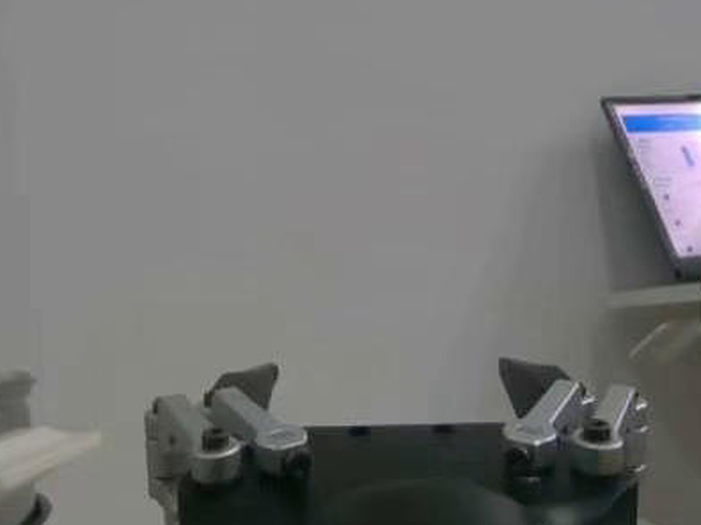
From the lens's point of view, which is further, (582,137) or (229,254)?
(582,137)

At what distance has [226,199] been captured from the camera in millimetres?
628

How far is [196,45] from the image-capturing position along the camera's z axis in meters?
0.630

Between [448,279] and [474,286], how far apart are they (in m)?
0.033

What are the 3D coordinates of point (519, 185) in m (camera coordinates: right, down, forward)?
(0.202, -0.092, 0.688)

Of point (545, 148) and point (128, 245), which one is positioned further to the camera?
point (545, 148)

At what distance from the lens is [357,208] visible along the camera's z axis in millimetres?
650

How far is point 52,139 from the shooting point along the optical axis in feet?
1.991

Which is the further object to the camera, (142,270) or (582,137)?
(582,137)

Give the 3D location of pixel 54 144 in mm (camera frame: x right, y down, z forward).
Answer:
(-304, -121, 607)

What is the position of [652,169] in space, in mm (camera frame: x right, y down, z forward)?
(351, -108, 659)

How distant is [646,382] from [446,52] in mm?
462

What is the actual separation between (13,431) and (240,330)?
12.99 inches

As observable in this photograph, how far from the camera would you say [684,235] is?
2.057 feet

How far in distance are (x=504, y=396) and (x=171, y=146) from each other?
0.457 meters

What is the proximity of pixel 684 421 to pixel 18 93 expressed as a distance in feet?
2.710

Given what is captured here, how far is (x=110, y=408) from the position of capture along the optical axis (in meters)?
0.594

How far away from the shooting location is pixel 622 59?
73.4 centimetres

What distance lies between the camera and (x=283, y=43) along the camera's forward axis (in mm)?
650

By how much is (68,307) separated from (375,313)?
12.46 inches

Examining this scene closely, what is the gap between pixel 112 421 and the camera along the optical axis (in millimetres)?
593
